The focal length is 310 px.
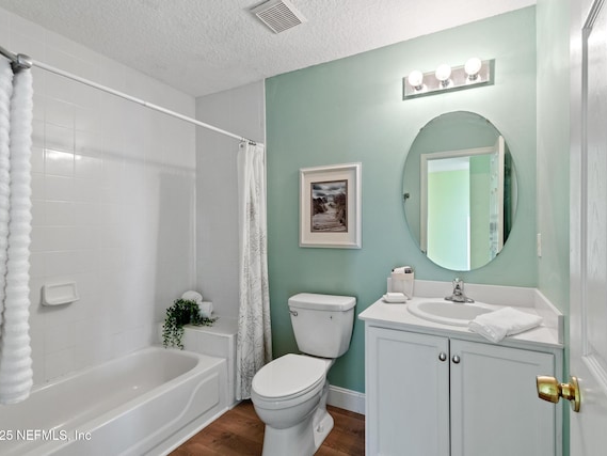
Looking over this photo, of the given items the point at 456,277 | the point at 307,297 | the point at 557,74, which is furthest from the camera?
the point at 307,297

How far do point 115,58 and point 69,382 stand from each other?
85.8 inches

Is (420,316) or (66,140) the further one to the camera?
(66,140)

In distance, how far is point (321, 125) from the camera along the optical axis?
2286 mm

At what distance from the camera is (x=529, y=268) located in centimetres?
165

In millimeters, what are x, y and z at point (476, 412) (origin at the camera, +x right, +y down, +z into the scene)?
(740, 788, 1310)

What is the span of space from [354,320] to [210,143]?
1931 millimetres

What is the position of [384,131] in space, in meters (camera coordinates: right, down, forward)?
(0.54, -0.63, 2.05)

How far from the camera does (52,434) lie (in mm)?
1517

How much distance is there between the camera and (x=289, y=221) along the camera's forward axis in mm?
2431

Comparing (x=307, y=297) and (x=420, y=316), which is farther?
(x=307, y=297)

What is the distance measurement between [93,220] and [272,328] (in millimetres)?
1485

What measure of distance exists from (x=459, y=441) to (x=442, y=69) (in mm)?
1906

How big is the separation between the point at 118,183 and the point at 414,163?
2.07 metres

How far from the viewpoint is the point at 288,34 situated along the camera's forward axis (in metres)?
1.95

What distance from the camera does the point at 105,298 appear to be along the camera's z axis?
222 cm

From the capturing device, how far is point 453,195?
183 centimetres

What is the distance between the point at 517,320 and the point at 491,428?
462 millimetres

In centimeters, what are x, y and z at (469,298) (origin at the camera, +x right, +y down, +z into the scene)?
(95, 40, 175)

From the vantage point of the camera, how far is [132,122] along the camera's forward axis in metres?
2.42

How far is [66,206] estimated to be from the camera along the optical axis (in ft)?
6.63

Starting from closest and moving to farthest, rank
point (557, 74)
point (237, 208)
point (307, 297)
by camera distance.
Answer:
point (557, 74)
point (307, 297)
point (237, 208)

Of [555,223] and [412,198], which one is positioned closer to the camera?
[555,223]
